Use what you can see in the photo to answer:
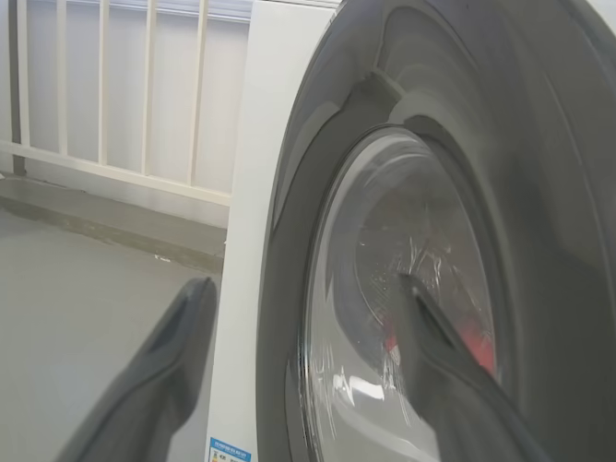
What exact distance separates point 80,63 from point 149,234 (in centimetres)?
63.8

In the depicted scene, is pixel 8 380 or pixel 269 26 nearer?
pixel 269 26

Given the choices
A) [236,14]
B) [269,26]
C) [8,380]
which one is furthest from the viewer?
[236,14]

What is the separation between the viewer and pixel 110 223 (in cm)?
156.9

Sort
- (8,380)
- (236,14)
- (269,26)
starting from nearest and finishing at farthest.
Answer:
(269,26) → (8,380) → (236,14)

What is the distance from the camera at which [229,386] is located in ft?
1.963

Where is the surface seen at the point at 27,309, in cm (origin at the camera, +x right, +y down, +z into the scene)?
(-74.0, 20.8, 115.9)

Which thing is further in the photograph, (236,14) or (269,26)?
(236,14)

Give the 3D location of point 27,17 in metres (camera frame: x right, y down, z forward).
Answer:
(-0.980, -0.749, 1.556)

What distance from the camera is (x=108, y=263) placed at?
4.872 ft

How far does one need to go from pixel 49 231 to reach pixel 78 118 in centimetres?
44.6

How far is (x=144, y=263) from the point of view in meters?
1.527

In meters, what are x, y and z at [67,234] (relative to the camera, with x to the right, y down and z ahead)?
(-0.905, 0.016, 1.680)

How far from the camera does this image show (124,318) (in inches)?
46.39

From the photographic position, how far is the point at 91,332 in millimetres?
1101

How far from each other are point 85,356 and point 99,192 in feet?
3.044

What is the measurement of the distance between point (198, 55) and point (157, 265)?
0.693 metres

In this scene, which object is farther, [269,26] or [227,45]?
[227,45]

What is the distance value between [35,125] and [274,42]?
62.04 inches

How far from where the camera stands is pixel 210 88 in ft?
4.716

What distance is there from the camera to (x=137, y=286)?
136.3 centimetres

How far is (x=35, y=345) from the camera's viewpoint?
1.017m

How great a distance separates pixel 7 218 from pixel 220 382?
1598mm
